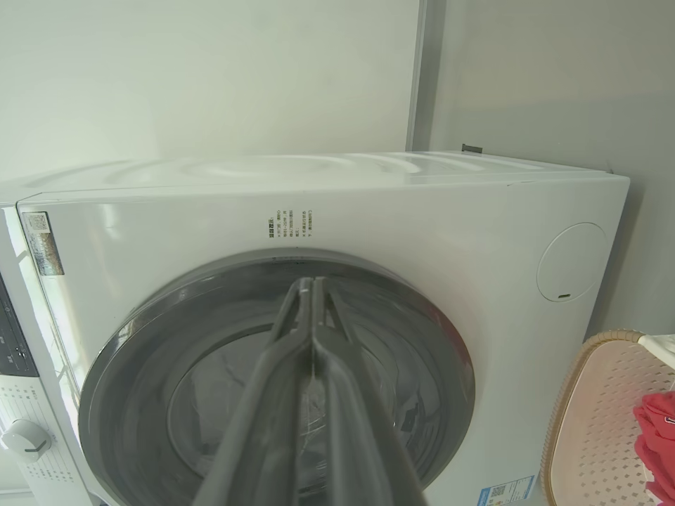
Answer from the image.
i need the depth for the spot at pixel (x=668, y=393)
35.0 cm

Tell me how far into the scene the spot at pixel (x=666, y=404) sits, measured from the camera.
33.7 cm

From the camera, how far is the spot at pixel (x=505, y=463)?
57.3 cm

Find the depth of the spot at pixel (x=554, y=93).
56.1 cm

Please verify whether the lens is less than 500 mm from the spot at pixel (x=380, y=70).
no

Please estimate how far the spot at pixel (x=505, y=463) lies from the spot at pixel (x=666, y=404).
31.4 cm

